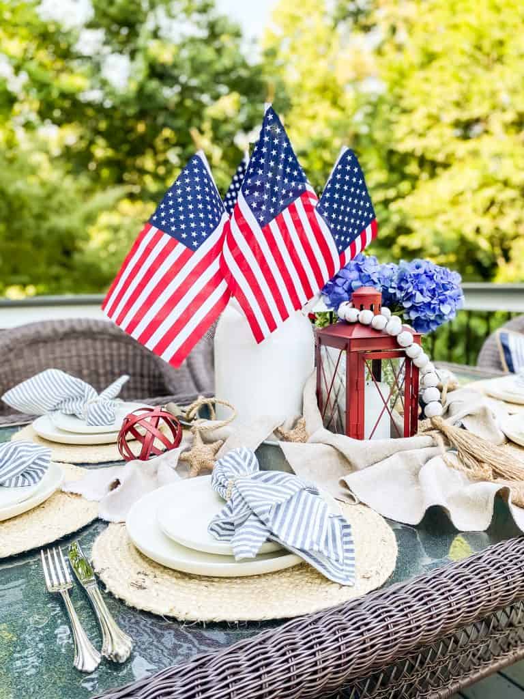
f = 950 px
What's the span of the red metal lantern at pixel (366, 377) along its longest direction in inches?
9.7 inches
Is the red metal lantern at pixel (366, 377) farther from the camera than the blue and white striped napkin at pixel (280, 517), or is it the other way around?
The red metal lantern
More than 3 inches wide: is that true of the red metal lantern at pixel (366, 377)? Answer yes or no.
Yes
